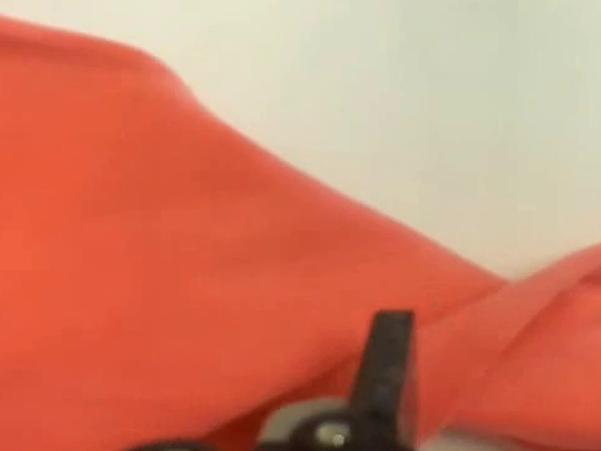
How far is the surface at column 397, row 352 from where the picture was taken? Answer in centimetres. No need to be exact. Somewhere near 14 cm.
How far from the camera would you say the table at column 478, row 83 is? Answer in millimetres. Depth: 216 mm.
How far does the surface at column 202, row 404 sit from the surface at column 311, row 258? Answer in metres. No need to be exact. Best guess: 0.04 m.
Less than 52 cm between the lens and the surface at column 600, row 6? Yes
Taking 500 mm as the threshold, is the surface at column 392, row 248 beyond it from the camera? No
